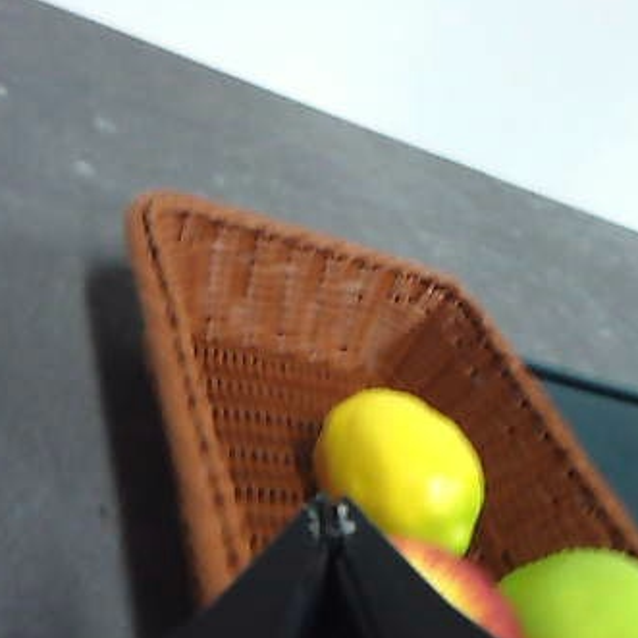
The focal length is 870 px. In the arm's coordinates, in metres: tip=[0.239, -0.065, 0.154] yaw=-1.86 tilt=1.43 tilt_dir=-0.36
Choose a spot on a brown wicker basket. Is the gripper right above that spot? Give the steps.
Brown wicker basket: at (243, 347)
Where the gripper would land: below the picture
Error right in the picture ≈ 0.014 m
Error up in the picture ≈ 0.269 m
Picture right, in the arm's axes = (cos(yaw), sin(yaw)) = (cos(-1.86), sin(-1.86)) = (-0.285, -0.958)
Picture up, in the arm's axes = (-sin(yaw), cos(yaw)) = (0.958, -0.285)
Move = error right · picture right + error up · picture up = 0.014 · (-0.285, -0.958) + 0.269 · (0.958, -0.285) = (0.254, -0.090) m
Goal = tip + move = (0.239, -0.065) + (0.254, -0.090) = (0.493, -0.155) m
Length of the move = √(0.254² + (-0.090)²) = 0.269 m
Lined up (within 0.02 m)? 0.269 ≥ 0.02, so no
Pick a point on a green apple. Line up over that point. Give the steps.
Green apple: at (604, 625)
Where the gripper would land: below the picture
Error right in the picture ≈ 0.125 m
Error up in the picture ≈ 0.091 m
Picture right, in the arm's axes = (cos(yaw), sin(yaw)) = (cos(-1.86), sin(-1.86)) = (-0.285, -0.958)
Picture up, in the arm's axes = (-sin(yaw), cos(yaw)) = (0.958, -0.285)
Move = error right · picture right + error up · picture up = 0.125 · (-0.285, -0.958) + 0.091 · (0.958, -0.285) = (0.052, -0.146) m
Goal = tip + move = (0.239, -0.065) + (0.052, -0.146) = (0.291, -0.211) m
Length of the move = √(0.052² + (-0.146)²) = 0.155 m
Already lined up (within 0.02 m)? 0.155 ≥ 0.02, so no
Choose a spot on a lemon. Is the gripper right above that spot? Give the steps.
Lemon: at (403, 467)
Where the gripper would land: below the picture
Error right in the picture ≈ 0.070 m
Error up in the picture ≈ 0.154 m
Picture right, in the arm's axes = (cos(yaw), sin(yaw)) = (cos(-1.86), sin(-1.86)) = (-0.285, -0.958)
Picture up, in the arm's axes = (-sin(yaw), cos(yaw)) = (0.958, -0.285)
Move = error right · picture right + error up · picture up = 0.070 · (-0.285, -0.958) + 0.154 · (0.958, -0.285) = (0.128, -0.111) m
Goal = tip + move = (0.239, -0.065) + (0.128, -0.111) = (0.367, -0.176) m
Length of the move = √(0.128² + (-0.111)²) = 0.169 m
Lined up (within 0.02 m)? 0.169 ≥ 0.02, so no
